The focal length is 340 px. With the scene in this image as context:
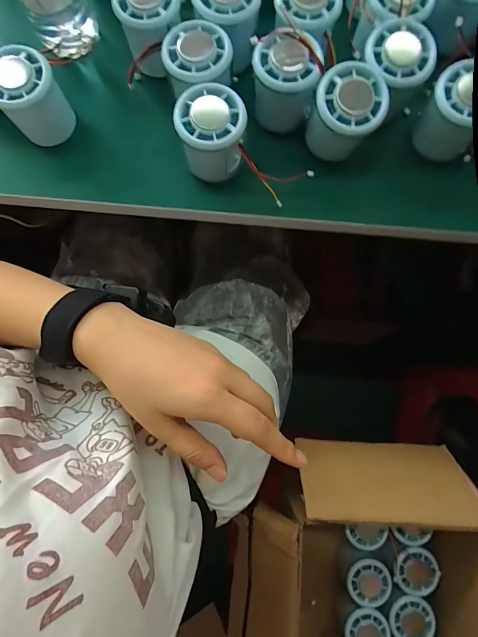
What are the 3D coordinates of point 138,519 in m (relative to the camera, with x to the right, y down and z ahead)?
(-0.060, 0.120, 0.204)

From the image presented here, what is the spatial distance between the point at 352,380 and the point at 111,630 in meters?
0.958

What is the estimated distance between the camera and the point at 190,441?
23.2cm

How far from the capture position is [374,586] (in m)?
0.443

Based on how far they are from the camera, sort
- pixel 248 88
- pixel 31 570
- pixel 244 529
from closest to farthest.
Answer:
pixel 31 570 < pixel 248 88 < pixel 244 529

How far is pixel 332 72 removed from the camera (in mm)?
270

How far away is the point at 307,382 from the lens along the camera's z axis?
1.068 m

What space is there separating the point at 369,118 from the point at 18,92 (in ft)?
0.917

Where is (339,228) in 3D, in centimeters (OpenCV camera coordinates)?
(9.7, -8.7, 33.3)

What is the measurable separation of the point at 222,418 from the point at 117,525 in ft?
0.260

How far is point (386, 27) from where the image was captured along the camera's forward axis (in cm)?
27.6

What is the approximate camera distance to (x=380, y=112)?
27.4 cm

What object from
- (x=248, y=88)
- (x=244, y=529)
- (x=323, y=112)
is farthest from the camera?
(x=244, y=529)

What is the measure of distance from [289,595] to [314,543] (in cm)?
18.0

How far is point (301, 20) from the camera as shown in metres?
0.290

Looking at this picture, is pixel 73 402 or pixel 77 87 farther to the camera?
pixel 77 87

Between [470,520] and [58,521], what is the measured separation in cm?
39.8

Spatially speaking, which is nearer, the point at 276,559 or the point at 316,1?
the point at 316,1

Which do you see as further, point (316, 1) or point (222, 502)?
point (222, 502)

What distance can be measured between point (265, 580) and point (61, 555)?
0.291 meters

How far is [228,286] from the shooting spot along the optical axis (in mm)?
458

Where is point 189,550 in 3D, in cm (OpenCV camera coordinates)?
(-3.7, 17.4, 25.8)

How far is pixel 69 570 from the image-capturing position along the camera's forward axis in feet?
0.511
